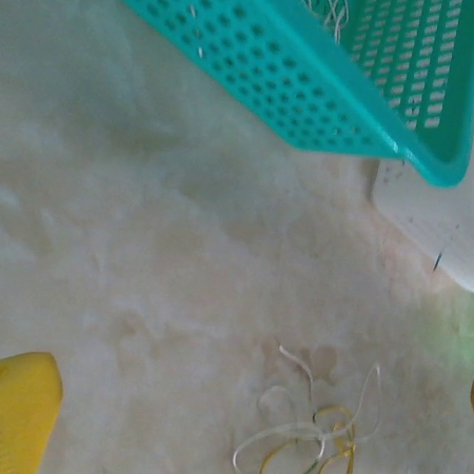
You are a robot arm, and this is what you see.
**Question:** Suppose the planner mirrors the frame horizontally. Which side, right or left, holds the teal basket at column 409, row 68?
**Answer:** Left

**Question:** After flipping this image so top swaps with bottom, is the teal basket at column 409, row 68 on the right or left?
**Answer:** Right

